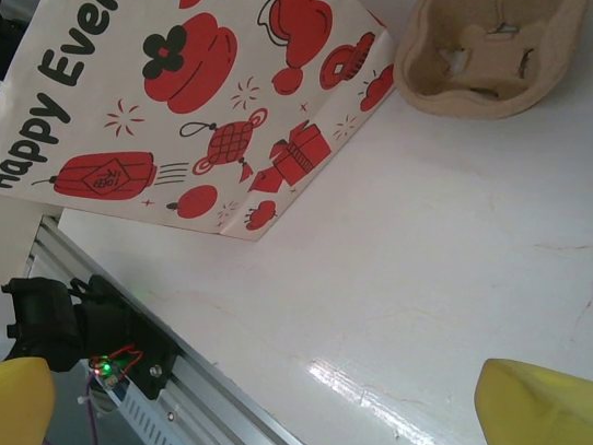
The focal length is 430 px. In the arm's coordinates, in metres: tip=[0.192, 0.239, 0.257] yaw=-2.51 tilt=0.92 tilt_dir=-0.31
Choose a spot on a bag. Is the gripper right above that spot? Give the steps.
Bag: pixel (174, 95)
Spot straight below the gripper: (492, 347)
Gap right in the image ≈ -0.114 m
Gap up in the image ≈ 0.140 m
Image right, in the arm's axes = (cos(yaw), sin(yaw)) = (cos(-2.51), sin(-2.51)) = (-0.807, -0.590)
Image up, in the arm's axes = (-sin(yaw), cos(yaw)) = (0.590, -0.807)
Move = gap right × image right + gap up × image up = -0.114 × (-0.807, -0.590) + 0.140 × (0.590, -0.807) = (0.175, -0.046) m
Target = tip + move = (0.192, 0.239) + (0.175, -0.046) = (0.367, 0.193) m
Length of the move = √(0.175² + (-0.046)²) = 0.181 m
Lined up (within 0.02 m)? 0.181 ≥ 0.02, so no
